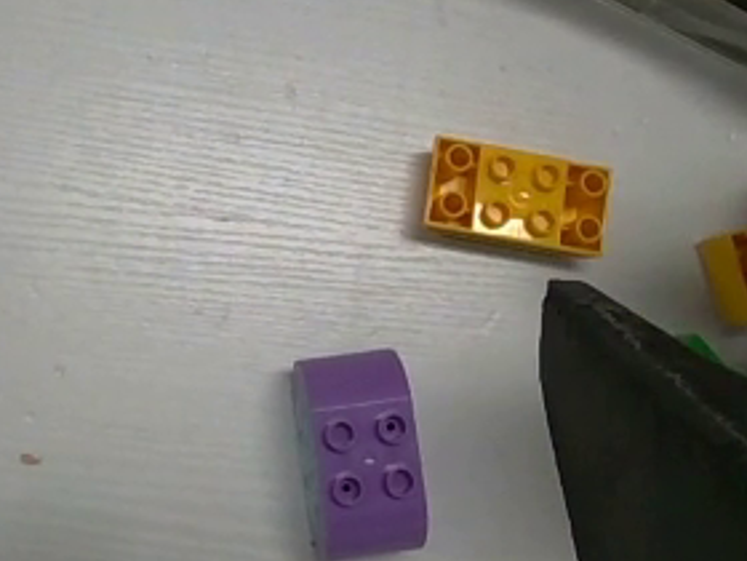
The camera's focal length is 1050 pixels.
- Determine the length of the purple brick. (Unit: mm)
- Looks like 60 mm.
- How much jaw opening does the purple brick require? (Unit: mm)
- roughly 35 mm
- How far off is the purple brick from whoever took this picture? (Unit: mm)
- About 314 mm.
